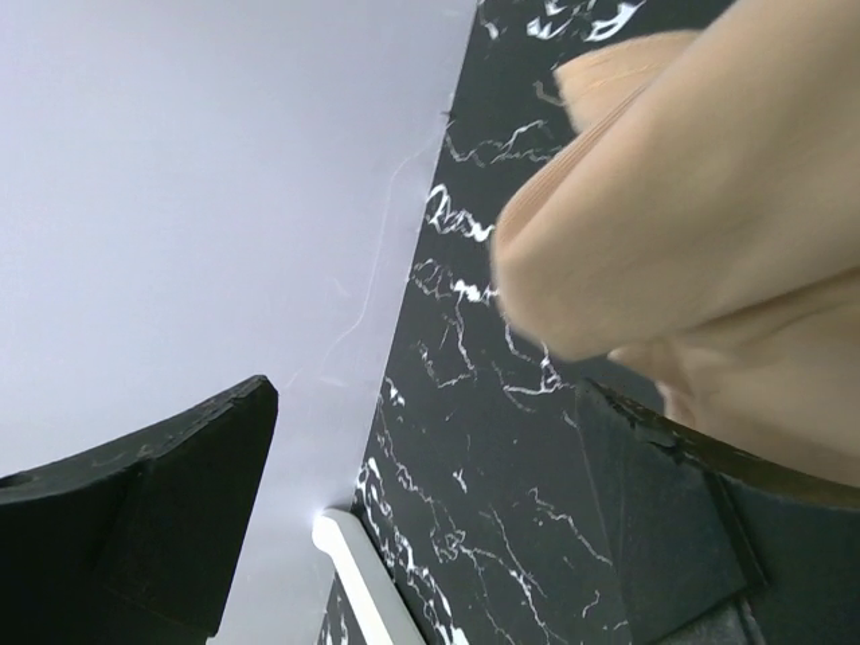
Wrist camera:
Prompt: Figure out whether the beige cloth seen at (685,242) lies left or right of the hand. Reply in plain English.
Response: Should be right.

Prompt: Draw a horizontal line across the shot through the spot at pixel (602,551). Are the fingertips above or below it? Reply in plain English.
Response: In the shot, the fingertips are above the spot at pixel (602,551).

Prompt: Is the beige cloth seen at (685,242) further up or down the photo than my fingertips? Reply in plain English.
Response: In the photo, the beige cloth seen at (685,242) appears further up.

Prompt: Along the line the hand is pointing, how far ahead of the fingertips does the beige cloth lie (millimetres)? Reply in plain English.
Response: Still 12 millimetres.

